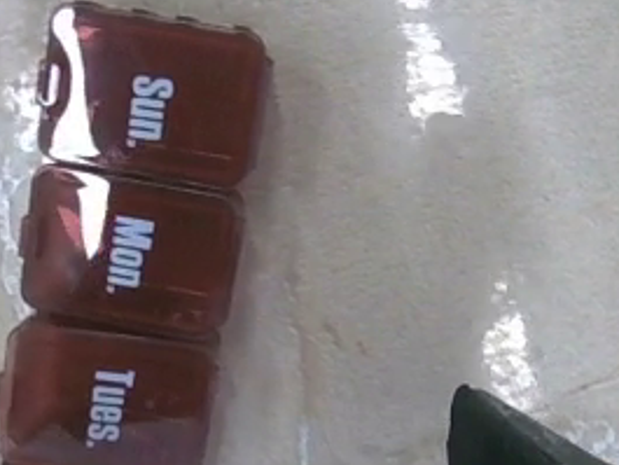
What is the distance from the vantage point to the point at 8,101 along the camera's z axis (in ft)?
0.604

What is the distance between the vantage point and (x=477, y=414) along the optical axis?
5.27 inches

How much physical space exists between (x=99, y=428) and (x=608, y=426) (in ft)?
0.345

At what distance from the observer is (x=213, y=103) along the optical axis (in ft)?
0.527

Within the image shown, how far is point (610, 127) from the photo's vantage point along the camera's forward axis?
18.4cm

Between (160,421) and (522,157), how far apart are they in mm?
87

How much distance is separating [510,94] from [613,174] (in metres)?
0.026

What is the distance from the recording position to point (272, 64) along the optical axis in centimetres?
16.5

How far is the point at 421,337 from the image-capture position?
7.55 inches

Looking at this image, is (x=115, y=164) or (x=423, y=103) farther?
(x=423, y=103)

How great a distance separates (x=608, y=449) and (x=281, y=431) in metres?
0.069

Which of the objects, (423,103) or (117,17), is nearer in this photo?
(117,17)

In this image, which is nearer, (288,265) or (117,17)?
(117,17)

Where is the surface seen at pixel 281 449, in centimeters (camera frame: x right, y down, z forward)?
(-0.6, 4.7, 19.7)

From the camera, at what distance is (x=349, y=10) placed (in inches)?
7.10

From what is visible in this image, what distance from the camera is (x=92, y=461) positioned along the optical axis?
0.562ft

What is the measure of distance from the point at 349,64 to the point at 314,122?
0.013m

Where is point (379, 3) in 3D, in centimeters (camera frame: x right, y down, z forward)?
(1.3, -4.3, 18.0)

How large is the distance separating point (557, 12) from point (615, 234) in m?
0.045

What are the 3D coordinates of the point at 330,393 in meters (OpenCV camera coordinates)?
(0.004, 0.034, 0.194)

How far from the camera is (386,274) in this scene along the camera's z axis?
19.0 cm
